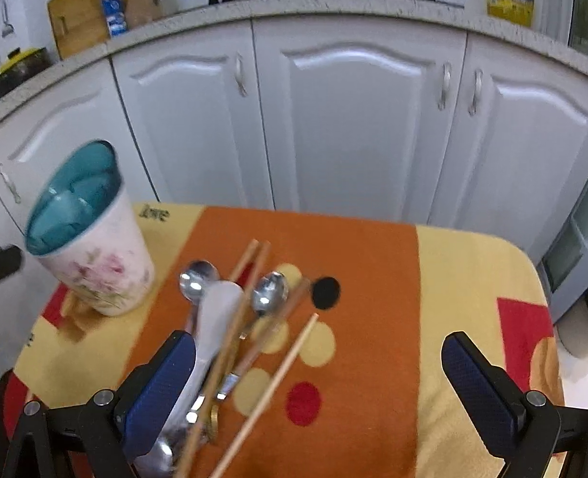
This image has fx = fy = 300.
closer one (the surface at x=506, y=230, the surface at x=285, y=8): the surface at x=285, y=8
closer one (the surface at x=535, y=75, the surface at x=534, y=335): the surface at x=534, y=335
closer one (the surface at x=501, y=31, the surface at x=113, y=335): the surface at x=113, y=335
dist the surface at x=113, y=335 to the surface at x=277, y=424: 188mm
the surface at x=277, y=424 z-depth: 190mm
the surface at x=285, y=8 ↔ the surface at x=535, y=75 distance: 534mm
